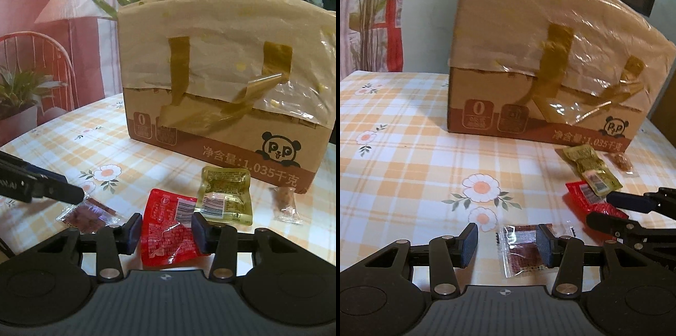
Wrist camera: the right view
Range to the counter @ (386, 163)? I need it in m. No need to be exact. 0.21 metres
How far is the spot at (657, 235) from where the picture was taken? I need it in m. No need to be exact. 0.12 metres
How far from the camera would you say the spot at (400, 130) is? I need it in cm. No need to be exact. 25 centimetres
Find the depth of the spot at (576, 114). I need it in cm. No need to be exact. 23 centimetres
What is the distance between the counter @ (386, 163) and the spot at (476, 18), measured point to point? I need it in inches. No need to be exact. 7 inches
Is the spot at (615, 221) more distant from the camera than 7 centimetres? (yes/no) yes
